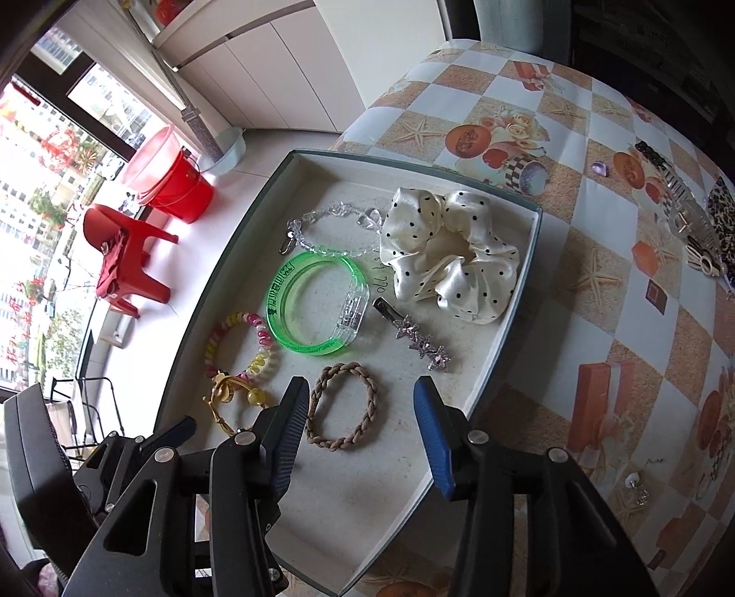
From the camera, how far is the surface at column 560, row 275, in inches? 6.4 in.
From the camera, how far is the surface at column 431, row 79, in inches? 9.8 in.
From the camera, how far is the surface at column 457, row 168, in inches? 8.1 in.
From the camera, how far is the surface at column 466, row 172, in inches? 8.0 in.
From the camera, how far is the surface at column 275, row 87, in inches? 31.4 in.
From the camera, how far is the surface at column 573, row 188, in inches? 6.7 in.
